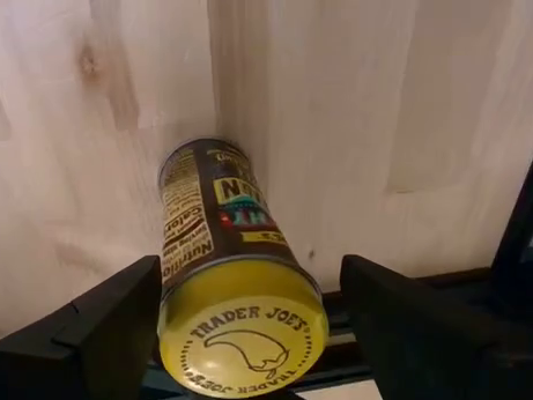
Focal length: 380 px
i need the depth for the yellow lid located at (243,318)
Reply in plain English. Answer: The yellow lid located at (243,318) appears at a camera distance of 9.6 centimetres.
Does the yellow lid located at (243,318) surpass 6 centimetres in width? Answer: No.
